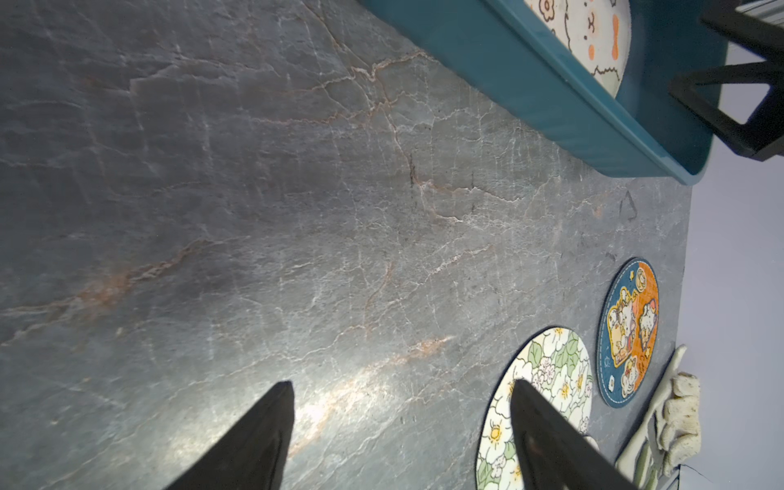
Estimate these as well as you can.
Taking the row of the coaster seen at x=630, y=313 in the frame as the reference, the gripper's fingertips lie below it.
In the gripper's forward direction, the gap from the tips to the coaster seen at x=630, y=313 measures 20.4 centimetres.
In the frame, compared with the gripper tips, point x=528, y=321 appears higher.
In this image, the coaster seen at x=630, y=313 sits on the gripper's right.
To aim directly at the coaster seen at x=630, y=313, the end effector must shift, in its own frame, down.
